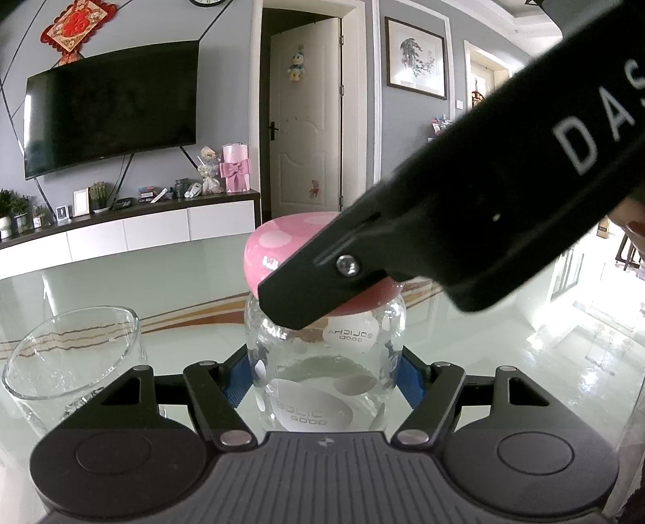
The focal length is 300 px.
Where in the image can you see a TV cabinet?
(161, 226)

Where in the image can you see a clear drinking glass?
[73, 363]

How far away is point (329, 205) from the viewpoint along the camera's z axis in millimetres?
2084

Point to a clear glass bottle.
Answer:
[323, 363]
